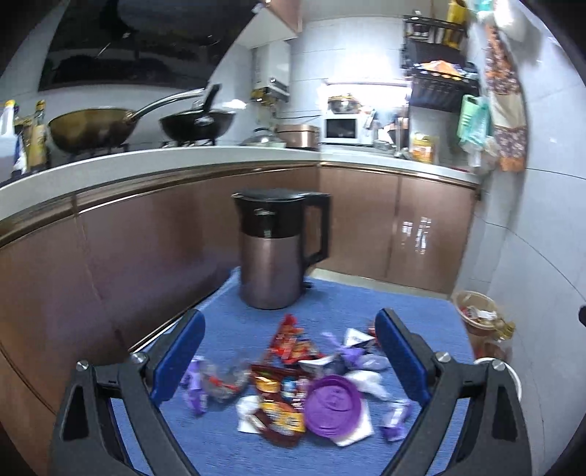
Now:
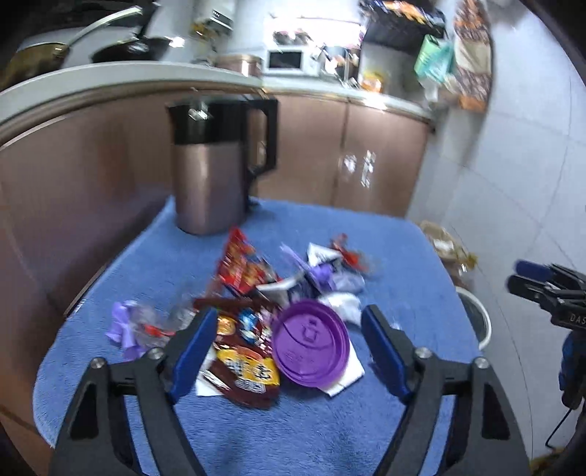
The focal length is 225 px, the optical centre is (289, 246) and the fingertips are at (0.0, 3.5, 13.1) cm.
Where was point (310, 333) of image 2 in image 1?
[335, 399]
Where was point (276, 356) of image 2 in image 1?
[306, 412]
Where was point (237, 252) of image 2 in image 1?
[288, 331]
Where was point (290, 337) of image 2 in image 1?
[319, 400]
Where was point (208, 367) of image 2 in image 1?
[253, 413]
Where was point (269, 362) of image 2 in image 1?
[299, 415]
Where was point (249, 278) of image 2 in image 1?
[295, 353]
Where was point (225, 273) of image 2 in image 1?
[277, 347]
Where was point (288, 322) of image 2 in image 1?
[319, 389]
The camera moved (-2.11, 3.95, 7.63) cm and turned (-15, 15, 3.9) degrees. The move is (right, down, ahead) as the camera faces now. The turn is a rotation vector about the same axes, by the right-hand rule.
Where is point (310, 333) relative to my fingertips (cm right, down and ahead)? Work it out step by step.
Match in image 1: (335, 399)
Lens distortion: too large to triangulate
Estimated depth ~ 21.3 cm
Right of the camera ~ 2.1 cm
Down from the camera ~ 8.7 cm
From the fingertips = (right, down, depth) - fingertips = (2.1, 8.7, 21.3) - (0.0, 3.5, 13.1) = (2.1, 5.2, 8.2) cm
Between the fingers? no
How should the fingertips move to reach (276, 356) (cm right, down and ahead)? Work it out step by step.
Match in image 1: (306, 412)
Lens distortion: too large to triangulate
Estimated depth ~ 18.5 cm
Right of the camera ~ -1.2 cm
Down from the camera ~ 9.8 cm
From the fingertips = (right, down, depth) - fingertips = (-1.2, 9.8, 18.5) - (0.0, 3.5, 13.1) = (-1.2, 6.3, 5.4) cm
Between the fingers? no
